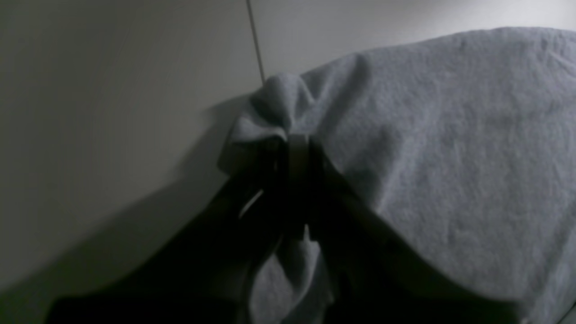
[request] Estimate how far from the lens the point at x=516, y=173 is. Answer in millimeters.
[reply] The point at x=516, y=173 sits about 172 millimeters away.
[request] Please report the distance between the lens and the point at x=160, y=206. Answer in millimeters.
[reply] Somewhere near 109 millimeters.
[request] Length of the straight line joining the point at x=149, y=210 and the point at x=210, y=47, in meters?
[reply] The distance is about 0.081 meters.
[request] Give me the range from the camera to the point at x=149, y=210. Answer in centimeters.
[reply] Around 10.8 centimeters.
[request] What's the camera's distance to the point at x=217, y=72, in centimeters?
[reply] The point at x=217, y=72 sits about 11.8 centimeters away.
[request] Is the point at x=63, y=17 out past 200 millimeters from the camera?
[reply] no
